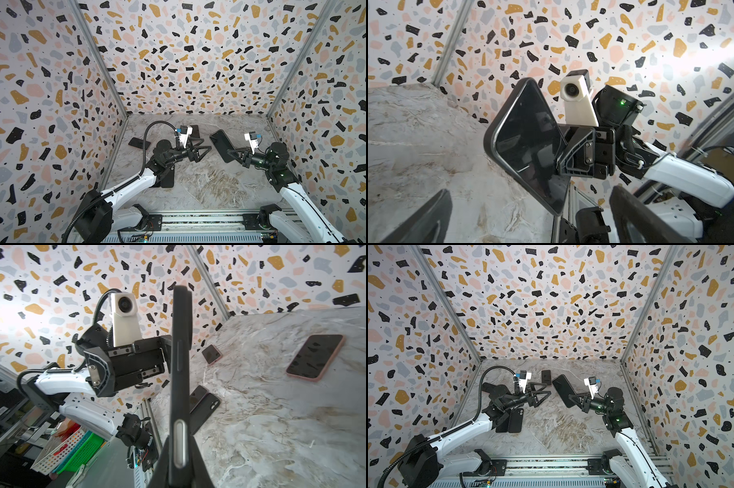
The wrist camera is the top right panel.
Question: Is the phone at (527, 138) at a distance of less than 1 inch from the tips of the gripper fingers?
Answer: no

